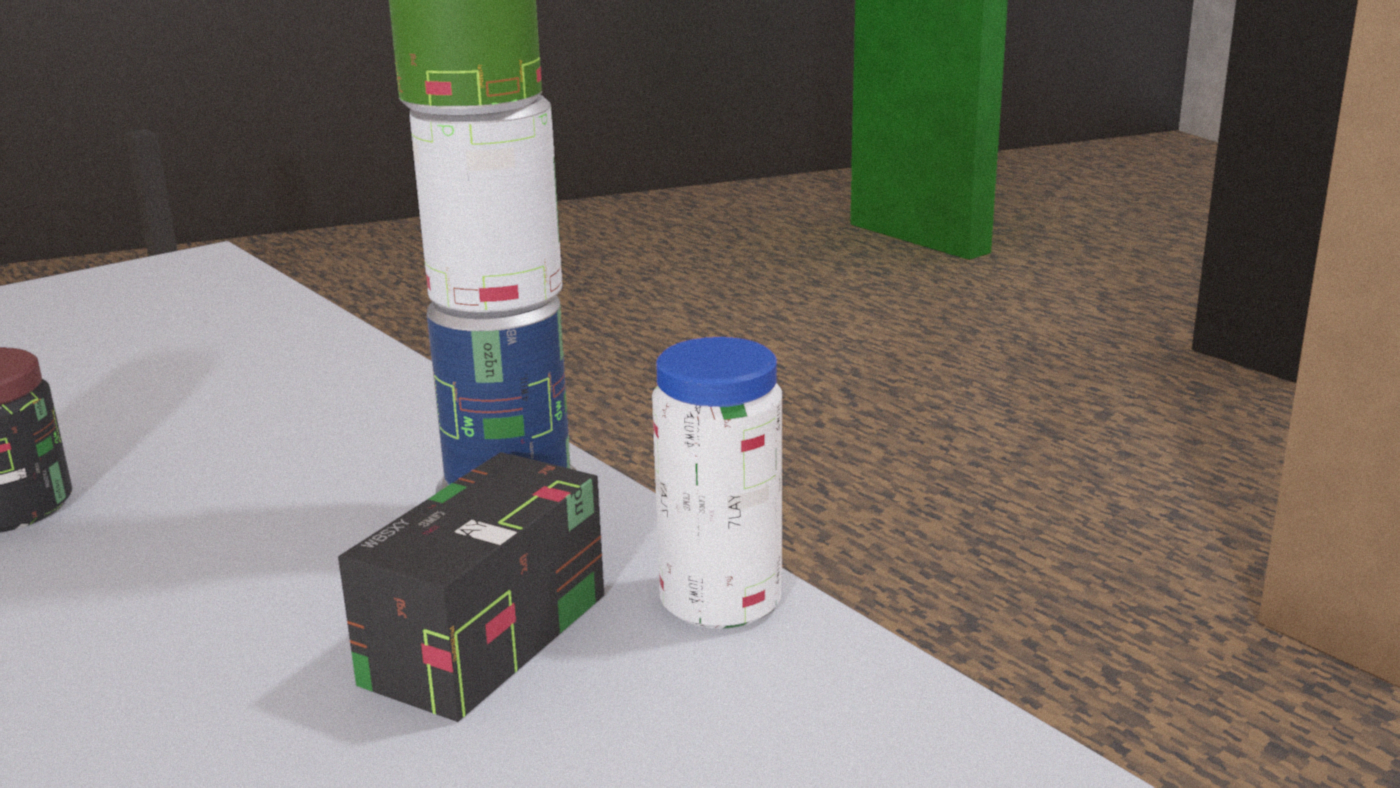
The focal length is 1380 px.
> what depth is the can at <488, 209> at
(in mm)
718 millimeters
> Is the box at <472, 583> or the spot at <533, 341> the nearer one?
the box at <472, 583>
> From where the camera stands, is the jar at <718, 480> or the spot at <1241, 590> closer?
the jar at <718, 480>
